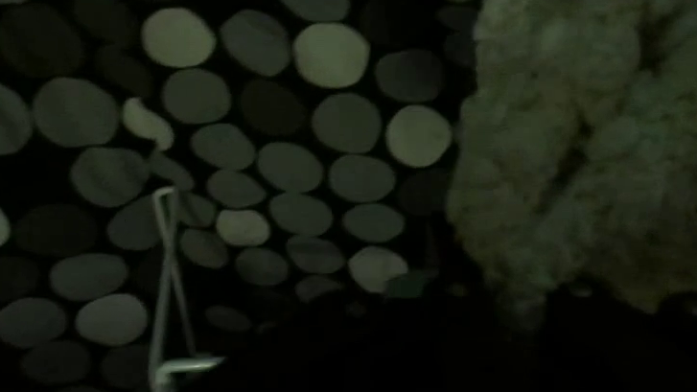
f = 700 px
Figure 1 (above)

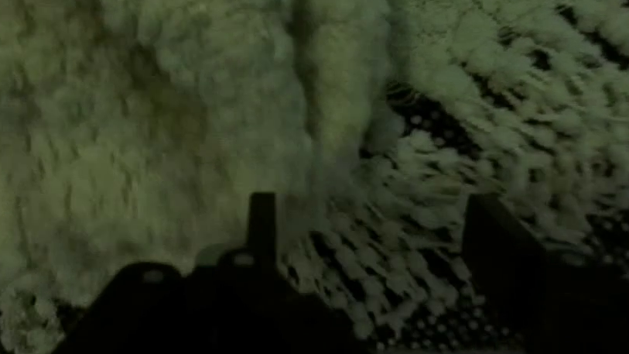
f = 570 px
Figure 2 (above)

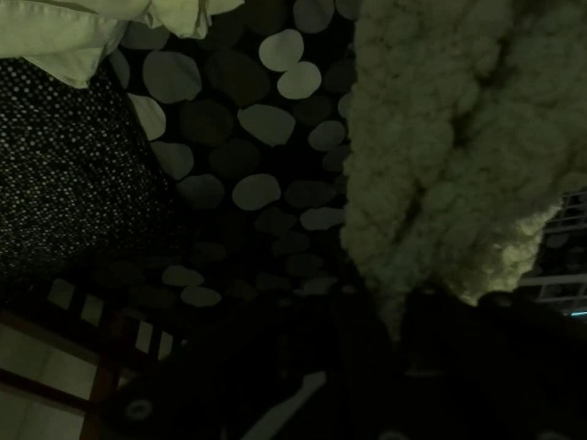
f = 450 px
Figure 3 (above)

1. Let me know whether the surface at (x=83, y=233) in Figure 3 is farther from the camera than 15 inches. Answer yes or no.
yes
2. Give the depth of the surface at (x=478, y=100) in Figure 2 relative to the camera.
10.4 inches
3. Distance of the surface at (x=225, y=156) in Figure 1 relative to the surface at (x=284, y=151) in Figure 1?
1.7 inches
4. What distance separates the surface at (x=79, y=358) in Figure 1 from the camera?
23.7 inches
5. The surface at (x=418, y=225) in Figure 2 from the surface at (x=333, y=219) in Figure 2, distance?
1.5 inches
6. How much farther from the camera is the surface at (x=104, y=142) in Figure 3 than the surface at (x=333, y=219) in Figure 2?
11.7 inches
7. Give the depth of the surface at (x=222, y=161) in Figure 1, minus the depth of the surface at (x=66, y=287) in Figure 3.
-19.9 inches
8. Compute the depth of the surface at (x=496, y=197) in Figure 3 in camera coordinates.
4.7 inches
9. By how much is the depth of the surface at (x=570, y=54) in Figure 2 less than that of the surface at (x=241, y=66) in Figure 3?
11.4 inches
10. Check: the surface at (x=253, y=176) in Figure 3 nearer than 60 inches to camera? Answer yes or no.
yes
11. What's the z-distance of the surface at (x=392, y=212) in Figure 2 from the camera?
10.5 inches
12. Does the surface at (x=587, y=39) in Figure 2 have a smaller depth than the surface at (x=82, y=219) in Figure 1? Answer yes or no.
yes
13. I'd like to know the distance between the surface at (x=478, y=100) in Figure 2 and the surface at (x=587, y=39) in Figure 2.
2.7 inches
